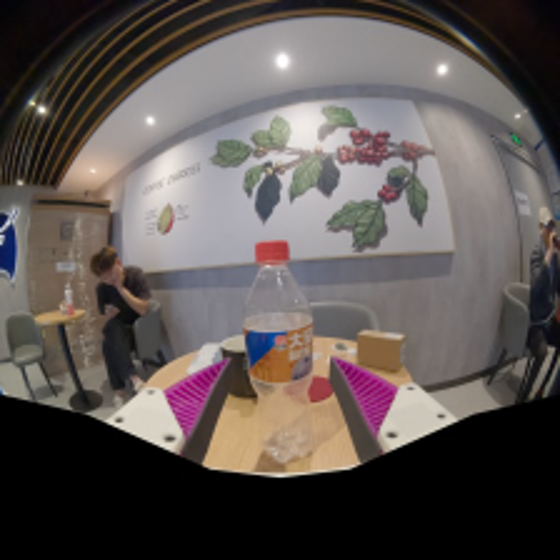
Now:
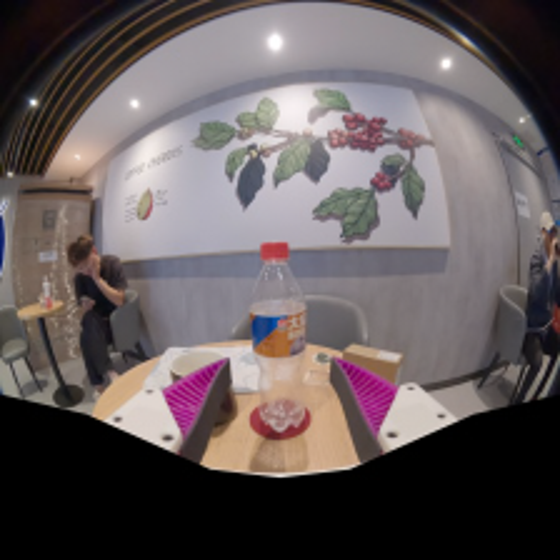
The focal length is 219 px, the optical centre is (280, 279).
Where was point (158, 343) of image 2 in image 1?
[179, 351]
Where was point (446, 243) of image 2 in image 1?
[450, 247]
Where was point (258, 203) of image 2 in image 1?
[276, 218]
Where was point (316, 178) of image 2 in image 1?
[328, 193]
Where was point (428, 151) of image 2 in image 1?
[430, 160]
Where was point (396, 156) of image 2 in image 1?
[400, 168]
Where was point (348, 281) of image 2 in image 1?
[361, 287]
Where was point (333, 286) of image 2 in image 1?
[347, 292]
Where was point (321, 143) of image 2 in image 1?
[331, 159]
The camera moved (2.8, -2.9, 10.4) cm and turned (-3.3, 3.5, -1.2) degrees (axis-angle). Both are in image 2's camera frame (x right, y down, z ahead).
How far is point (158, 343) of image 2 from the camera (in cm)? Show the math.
Same point in image 1: (179, 351)
Lens distortion: too large to triangulate
Estimated depth: about 169.0 cm
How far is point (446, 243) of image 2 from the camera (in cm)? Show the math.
Same point in image 1: (450, 247)
Lens distortion: too large to triangulate
Estimated depth: about 103.0 cm
